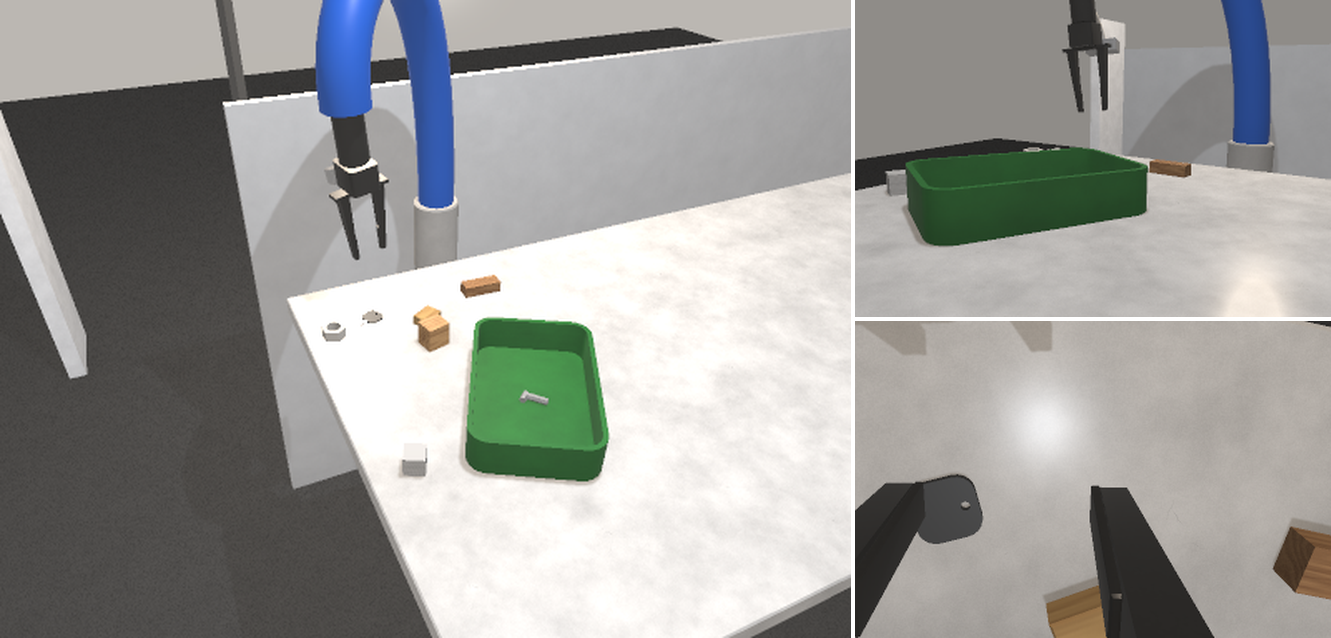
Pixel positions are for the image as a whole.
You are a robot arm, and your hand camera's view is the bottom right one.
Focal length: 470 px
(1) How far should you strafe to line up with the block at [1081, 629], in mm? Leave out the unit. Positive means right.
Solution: +22
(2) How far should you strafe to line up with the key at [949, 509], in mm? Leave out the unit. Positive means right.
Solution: -33
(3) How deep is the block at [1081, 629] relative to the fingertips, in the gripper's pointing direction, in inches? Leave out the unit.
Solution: 2.8
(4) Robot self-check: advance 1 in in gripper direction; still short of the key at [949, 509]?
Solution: Yes.
